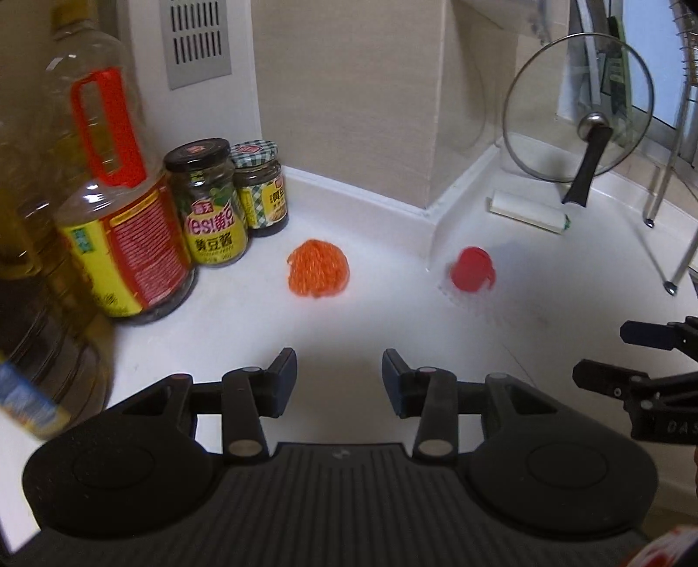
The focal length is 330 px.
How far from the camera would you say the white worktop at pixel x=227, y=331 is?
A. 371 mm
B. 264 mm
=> B
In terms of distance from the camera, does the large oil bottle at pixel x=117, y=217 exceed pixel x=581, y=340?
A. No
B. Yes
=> A
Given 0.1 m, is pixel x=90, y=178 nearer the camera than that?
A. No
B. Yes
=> A
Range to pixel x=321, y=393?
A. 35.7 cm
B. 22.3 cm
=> B
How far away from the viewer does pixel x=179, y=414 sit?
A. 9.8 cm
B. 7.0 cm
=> B
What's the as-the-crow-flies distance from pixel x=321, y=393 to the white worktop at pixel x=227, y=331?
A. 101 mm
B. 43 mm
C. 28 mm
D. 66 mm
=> A
